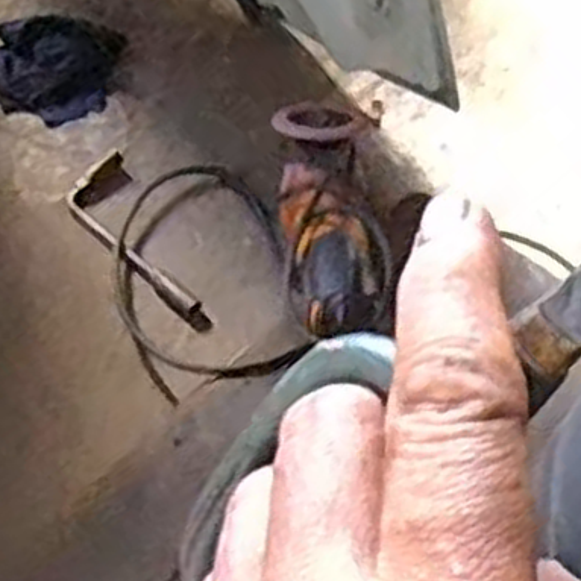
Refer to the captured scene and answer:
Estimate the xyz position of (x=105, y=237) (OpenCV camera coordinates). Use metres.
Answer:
(-0.160, -0.046, 0.978)

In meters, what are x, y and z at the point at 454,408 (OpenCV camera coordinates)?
(0.026, 0.019, 0.177)

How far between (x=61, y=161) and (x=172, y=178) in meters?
0.10

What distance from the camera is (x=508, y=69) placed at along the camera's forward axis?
113.5cm

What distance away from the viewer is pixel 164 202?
0.99m

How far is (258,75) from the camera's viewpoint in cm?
110.1

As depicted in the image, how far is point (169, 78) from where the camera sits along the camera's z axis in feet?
3.60

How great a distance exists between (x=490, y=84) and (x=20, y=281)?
0.50 metres

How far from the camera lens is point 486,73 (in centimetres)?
112.5

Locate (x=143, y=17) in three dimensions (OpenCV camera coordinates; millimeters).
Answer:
(-148, -275, 1139)

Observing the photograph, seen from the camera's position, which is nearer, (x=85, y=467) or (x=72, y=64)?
(x=85, y=467)

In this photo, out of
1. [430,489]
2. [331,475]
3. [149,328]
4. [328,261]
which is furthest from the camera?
[149,328]

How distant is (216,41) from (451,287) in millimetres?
968

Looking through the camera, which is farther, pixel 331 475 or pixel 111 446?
pixel 111 446

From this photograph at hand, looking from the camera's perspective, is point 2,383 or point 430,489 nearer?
point 430,489

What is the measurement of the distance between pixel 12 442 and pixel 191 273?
201 millimetres

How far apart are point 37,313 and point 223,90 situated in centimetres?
29.8

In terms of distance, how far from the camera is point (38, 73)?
108.2 centimetres

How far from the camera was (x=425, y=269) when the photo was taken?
7.72 inches

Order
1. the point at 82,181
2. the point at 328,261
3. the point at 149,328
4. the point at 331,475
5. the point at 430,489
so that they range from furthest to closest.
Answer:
the point at 82,181 > the point at 149,328 > the point at 328,261 > the point at 331,475 > the point at 430,489

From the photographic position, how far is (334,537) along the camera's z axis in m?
0.18

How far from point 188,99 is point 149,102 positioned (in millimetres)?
38

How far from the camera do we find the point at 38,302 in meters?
0.95
